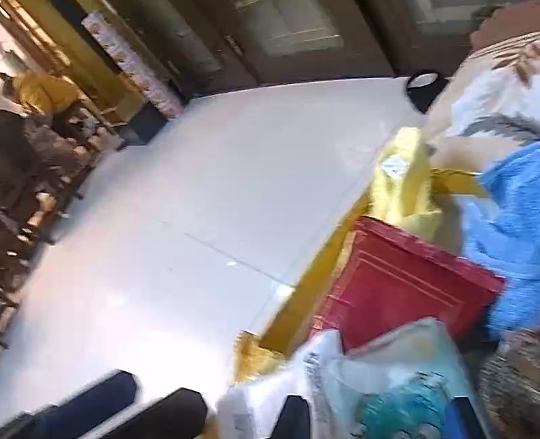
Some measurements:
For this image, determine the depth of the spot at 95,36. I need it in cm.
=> 212.3
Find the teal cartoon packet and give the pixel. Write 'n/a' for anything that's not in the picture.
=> 404,430
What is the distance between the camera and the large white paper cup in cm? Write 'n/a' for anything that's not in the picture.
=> n/a
